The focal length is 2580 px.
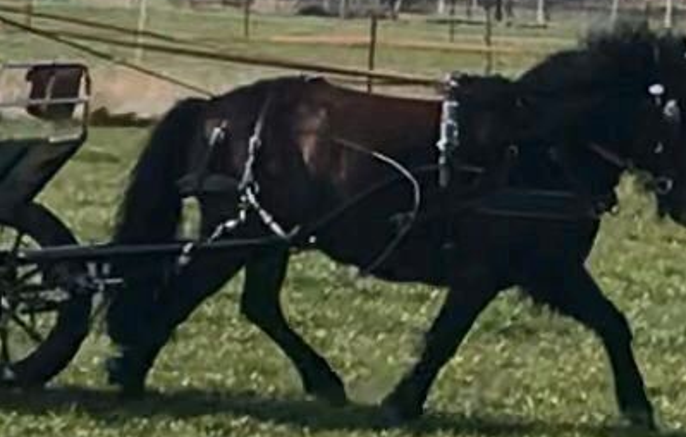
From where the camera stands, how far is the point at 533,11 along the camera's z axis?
242ft

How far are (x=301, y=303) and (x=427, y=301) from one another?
27.9 inches

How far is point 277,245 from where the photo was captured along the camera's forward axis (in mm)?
9854

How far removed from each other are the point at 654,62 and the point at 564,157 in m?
0.50

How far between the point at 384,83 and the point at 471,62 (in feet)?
102

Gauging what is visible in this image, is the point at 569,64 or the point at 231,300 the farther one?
the point at 231,300

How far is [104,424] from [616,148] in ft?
7.15

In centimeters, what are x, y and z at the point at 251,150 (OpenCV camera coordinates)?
(-35, -26, 988)

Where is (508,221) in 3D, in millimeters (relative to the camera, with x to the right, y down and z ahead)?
(612, 10, 9574)

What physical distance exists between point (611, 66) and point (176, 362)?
8.09 feet

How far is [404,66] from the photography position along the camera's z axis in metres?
41.0

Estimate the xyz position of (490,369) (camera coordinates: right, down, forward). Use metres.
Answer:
(0.65, 0.66, 11.29)

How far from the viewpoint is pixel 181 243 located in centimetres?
997

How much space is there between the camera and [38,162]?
9.91 meters

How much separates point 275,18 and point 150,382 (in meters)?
53.4

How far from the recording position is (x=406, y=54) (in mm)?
44577

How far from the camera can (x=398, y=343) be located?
1210 centimetres

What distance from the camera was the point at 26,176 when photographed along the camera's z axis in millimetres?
9875

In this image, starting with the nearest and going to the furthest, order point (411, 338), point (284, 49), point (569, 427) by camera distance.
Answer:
point (569, 427)
point (411, 338)
point (284, 49)

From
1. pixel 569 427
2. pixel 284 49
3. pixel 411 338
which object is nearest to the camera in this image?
pixel 569 427

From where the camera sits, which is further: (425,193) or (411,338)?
(411,338)

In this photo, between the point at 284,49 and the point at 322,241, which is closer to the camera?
the point at 322,241

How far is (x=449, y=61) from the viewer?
4285 centimetres
